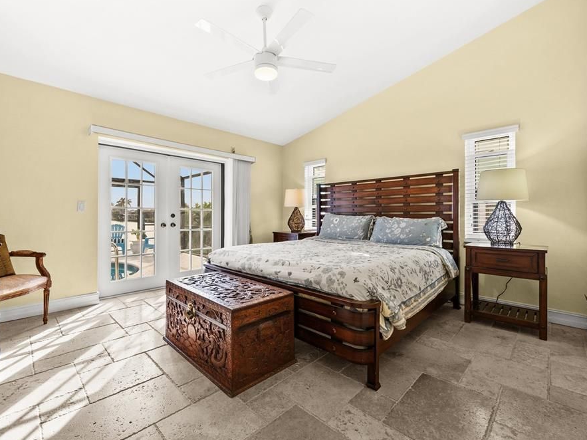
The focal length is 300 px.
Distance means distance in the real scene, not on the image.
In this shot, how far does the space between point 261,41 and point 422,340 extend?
3.19 metres

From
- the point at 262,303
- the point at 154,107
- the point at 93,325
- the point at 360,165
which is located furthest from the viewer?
the point at 360,165

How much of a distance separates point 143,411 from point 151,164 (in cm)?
335

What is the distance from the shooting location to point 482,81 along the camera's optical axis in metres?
3.38

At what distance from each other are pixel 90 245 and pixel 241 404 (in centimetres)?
290

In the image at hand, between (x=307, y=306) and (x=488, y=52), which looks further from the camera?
(x=488, y=52)

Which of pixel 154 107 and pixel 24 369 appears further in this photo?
pixel 154 107

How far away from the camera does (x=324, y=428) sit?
5.03 feet

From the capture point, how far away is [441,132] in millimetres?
3704

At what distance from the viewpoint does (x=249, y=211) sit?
5132 mm

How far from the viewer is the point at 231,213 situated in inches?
193

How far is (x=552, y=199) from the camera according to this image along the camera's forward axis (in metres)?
2.98

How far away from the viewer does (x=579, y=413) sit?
163cm

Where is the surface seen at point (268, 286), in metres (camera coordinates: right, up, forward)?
(-0.19, -0.52, 2.32)

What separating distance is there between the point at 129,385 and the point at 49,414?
0.40 metres

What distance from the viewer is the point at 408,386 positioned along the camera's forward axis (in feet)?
6.21

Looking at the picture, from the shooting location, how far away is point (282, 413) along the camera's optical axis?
1649 millimetres

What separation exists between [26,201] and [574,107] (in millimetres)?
5573

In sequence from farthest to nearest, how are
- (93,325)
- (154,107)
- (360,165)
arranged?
(360,165), (154,107), (93,325)

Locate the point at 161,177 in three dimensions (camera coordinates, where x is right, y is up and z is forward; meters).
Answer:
(-1.92, 0.61, 4.29)

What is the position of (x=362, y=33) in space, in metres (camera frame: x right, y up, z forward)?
(0.71, 1.91, 3.00)

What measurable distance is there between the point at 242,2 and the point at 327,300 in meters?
2.49
